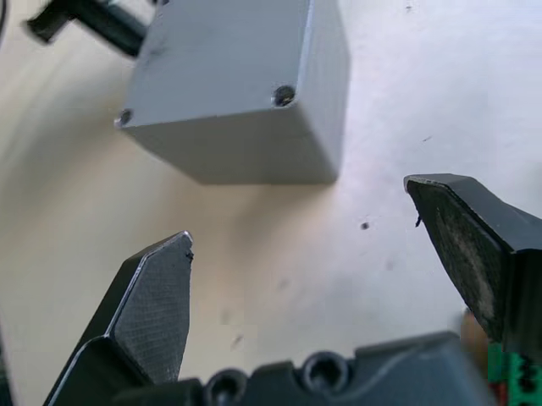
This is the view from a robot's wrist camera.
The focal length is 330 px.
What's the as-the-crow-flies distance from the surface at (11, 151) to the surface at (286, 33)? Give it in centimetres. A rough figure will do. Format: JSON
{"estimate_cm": 27}
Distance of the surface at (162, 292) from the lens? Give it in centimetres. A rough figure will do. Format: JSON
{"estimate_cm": 8}
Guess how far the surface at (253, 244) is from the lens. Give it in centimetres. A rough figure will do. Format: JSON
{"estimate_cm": 16}
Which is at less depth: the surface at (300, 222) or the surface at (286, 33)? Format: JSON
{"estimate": "surface at (286, 33)"}
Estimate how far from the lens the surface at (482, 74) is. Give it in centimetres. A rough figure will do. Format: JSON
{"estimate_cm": 15}
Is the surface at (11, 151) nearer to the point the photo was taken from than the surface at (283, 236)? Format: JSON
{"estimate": false}
